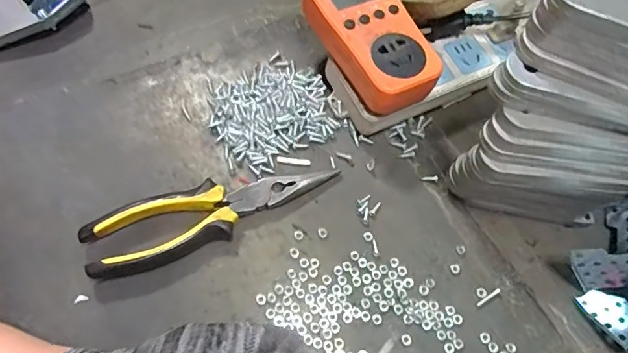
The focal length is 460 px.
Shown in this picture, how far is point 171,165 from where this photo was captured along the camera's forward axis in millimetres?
375

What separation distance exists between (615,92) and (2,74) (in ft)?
1.54

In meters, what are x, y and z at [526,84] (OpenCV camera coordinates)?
(0.125, -0.054, 0.272)

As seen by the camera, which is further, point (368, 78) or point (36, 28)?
point (36, 28)

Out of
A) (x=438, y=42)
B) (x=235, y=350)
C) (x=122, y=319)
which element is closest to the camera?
(x=235, y=350)

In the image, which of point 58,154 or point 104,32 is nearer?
point 58,154

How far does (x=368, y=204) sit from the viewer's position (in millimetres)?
369

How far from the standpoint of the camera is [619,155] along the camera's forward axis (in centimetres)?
29.5

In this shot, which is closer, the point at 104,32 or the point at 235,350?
the point at 235,350

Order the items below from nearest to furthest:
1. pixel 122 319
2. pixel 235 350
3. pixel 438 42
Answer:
pixel 235 350, pixel 122 319, pixel 438 42

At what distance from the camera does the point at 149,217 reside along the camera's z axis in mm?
350

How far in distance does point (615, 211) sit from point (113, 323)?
402 mm

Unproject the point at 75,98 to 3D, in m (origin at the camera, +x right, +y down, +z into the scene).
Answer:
(-0.206, -0.067, 0.401)

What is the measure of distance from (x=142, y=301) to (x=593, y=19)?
0.33 meters

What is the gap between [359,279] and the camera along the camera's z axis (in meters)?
0.34

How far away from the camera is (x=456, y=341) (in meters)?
0.33

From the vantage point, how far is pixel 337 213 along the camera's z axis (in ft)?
1.21

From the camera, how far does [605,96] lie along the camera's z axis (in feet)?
0.87

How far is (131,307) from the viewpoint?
1.074 feet

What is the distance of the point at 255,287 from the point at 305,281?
0.121 feet

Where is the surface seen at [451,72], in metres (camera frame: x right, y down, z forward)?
(0.117, -0.088, 0.393)

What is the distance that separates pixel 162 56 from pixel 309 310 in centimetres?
26.2
